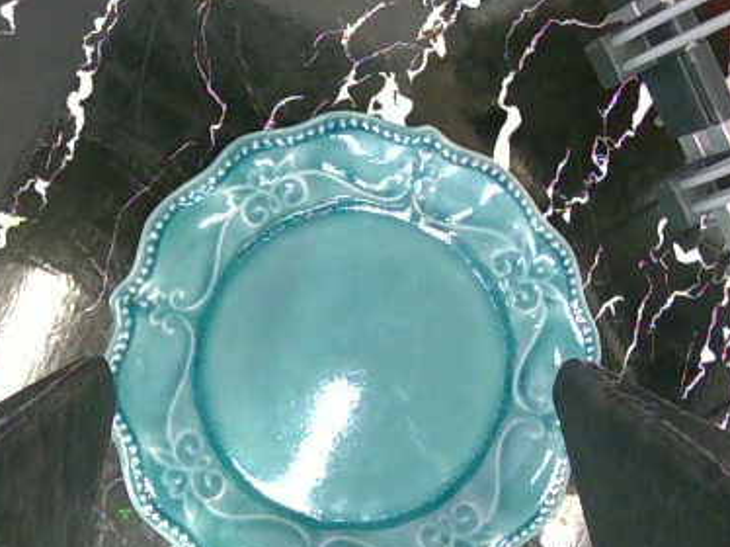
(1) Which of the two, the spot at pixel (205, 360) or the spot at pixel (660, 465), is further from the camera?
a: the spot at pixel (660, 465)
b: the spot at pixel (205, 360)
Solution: b
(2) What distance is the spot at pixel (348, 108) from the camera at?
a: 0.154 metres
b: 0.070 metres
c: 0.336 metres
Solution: c
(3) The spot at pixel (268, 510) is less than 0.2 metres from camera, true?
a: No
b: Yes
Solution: a
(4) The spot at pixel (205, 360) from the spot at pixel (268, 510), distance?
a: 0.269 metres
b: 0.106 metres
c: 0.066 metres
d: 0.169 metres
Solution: c
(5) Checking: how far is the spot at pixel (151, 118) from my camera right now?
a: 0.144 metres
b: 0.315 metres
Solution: b
